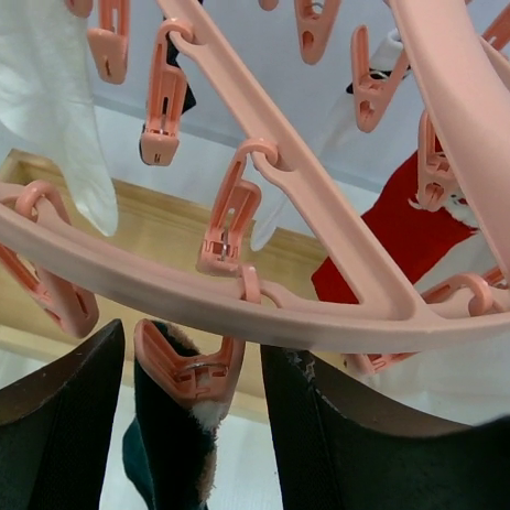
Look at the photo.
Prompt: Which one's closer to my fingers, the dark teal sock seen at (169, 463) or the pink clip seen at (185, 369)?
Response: pink clip

